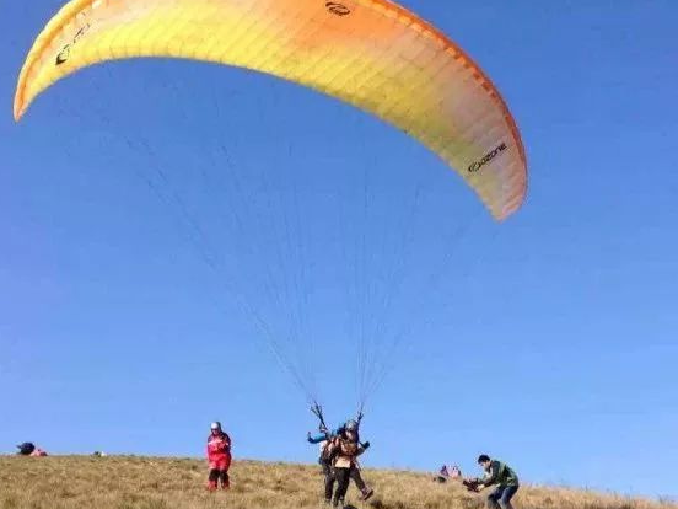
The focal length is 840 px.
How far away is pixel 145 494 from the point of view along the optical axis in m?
18.8

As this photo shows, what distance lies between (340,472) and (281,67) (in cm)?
796

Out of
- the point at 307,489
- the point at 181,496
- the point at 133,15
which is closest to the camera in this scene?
the point at 133,15

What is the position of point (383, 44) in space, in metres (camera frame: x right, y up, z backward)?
(0.75, 3.44, -14.04)

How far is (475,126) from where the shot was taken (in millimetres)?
15367

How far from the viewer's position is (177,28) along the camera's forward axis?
1372 centimetres

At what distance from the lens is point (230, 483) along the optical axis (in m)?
21.8

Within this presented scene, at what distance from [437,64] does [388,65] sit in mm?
834

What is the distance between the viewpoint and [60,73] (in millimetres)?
13514

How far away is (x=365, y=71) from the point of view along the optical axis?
48.0 feet

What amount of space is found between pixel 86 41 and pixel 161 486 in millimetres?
12332

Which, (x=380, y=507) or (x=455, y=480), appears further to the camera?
(x=455, y=480)

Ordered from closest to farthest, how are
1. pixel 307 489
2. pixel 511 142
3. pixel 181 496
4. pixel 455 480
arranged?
pixel 511 142 < pixel 181 496 < pixel 307 489 < pixel 455 480

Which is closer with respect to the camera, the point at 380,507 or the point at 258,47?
the point at 258,47

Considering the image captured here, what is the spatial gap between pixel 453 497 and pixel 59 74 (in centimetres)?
1297

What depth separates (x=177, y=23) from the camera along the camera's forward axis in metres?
13.6

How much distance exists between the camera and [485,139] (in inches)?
613

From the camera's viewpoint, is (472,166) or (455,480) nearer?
(472,166)

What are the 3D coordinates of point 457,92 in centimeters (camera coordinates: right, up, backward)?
(208, 282, -1477)

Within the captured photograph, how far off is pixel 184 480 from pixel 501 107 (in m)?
14.0

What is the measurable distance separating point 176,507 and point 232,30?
28.9 feet

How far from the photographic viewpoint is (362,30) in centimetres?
1379

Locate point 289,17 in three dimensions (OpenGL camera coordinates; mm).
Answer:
(-777, 3745, -13637)
